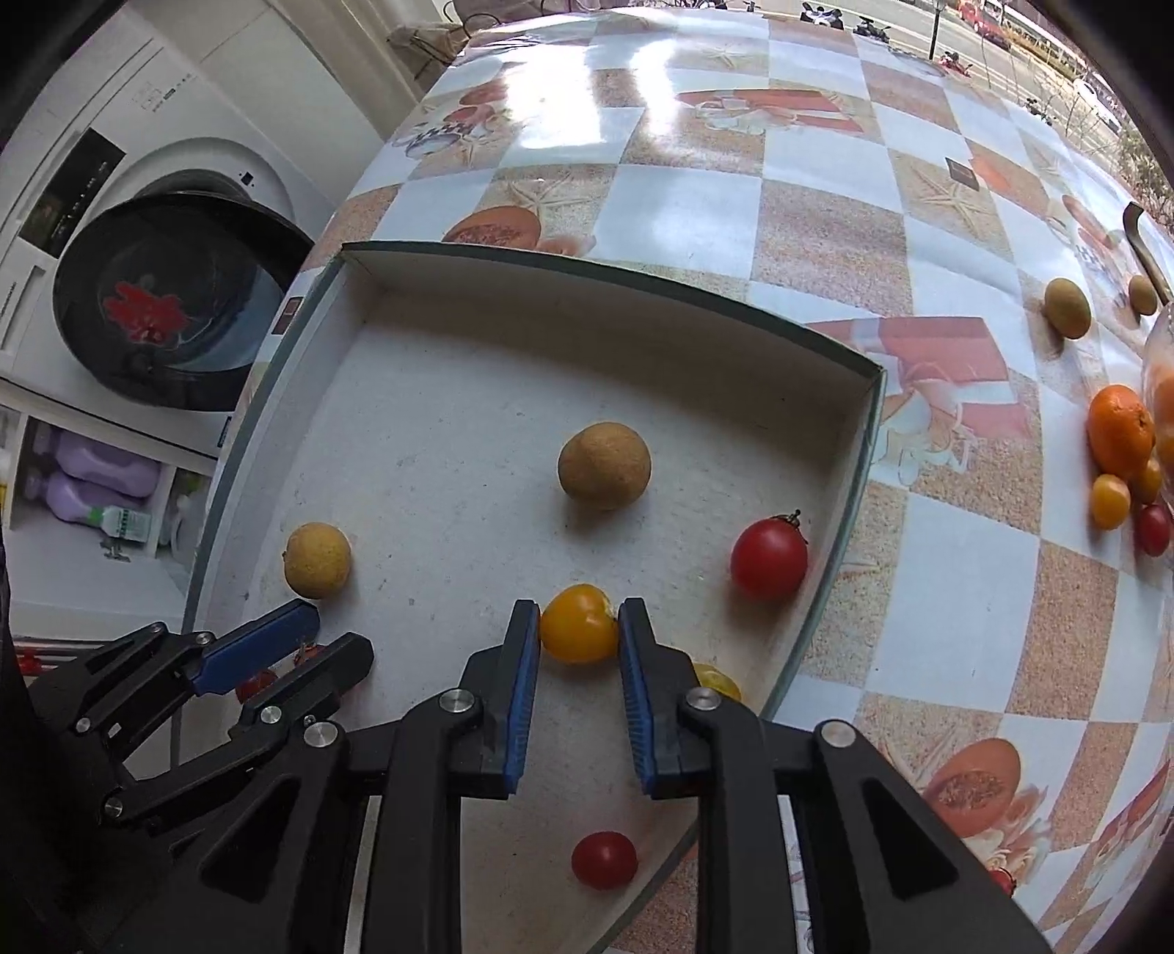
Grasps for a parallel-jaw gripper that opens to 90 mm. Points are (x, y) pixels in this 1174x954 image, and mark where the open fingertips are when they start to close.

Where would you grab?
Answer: [[545, 521], [676, 432]]

